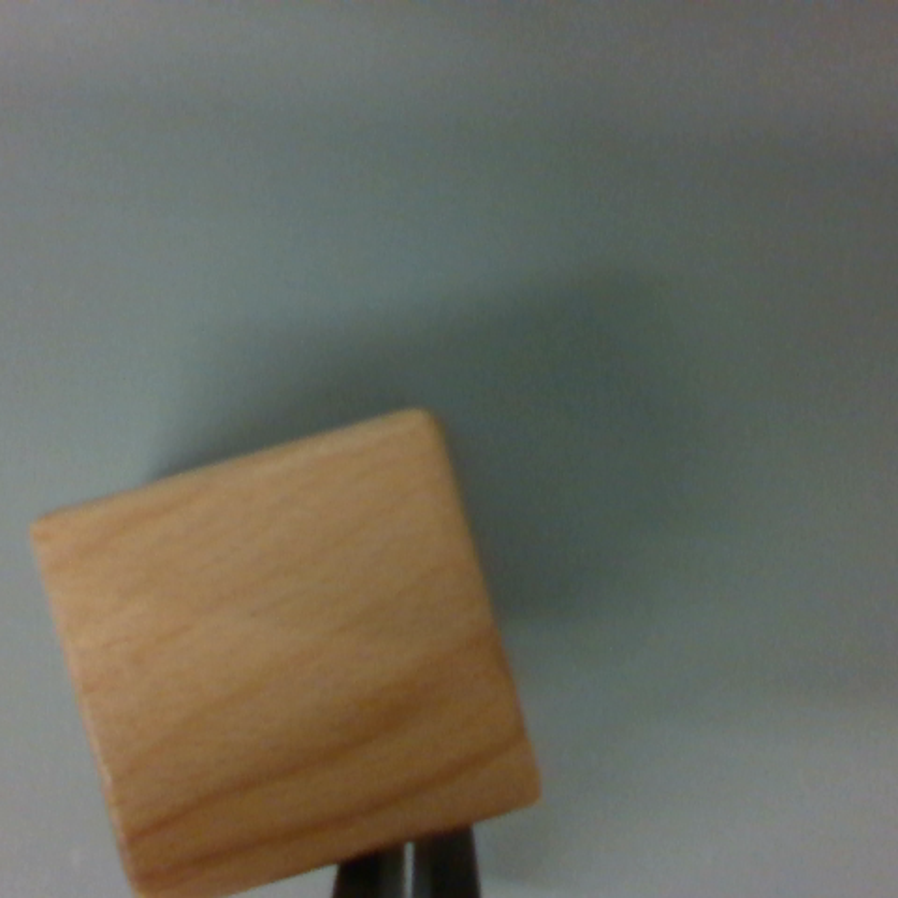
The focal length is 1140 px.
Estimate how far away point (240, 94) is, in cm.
15.7
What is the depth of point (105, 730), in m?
0.117
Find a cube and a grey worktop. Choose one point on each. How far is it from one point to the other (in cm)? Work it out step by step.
Cube: pixel (283, 655), depth ≈ 11.6 cm
Grey worktop: pixel (704, 225), depth ≈ 15.9 cm
Offset in the image plane ≈ 7.5 cm
Depth offset = 15.9 − 11.6 = 4.3 cm
Distance = √(offset in the image plane² + depth offset²) = √(7.5² + 4.3²) = 8.6 cm
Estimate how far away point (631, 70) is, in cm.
15.8
